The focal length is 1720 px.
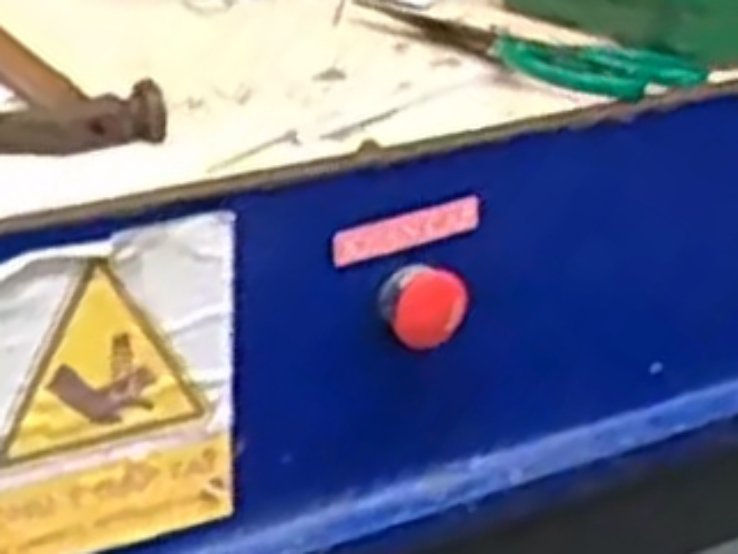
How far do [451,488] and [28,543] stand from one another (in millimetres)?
232

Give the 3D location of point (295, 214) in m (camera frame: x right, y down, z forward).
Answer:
(-0.034, -0.029, 0.819)

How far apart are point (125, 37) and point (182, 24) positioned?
4.5 cm

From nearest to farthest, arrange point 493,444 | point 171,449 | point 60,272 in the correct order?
1. point 60,272
2. point 171,449
3. point 493,444

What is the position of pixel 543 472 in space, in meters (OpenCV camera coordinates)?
(0.097, 0.109, 0.952)

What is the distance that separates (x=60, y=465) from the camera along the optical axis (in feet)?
2.675

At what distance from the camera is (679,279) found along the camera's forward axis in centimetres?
99.2

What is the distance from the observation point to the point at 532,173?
34.58 inches

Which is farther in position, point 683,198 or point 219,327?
point 683,198

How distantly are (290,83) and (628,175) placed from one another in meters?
0.191

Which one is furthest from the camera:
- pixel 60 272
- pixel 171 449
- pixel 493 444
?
pixel 493 444

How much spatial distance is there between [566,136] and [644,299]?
0.136 meters

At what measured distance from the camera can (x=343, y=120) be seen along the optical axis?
2.968ft

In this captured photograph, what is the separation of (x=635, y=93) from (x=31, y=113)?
0.309 meters

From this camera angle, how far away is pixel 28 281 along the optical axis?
0.760 meters

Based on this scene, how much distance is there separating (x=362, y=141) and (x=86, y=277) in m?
0.164

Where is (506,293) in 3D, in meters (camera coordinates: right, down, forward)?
(0.073, 0.008, 0.900)

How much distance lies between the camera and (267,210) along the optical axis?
0.808 meters

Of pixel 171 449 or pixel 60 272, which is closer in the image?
pixel 60 272

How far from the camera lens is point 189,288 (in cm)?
80.2

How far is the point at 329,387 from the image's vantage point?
2.875 feet

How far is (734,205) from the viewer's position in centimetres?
99.7
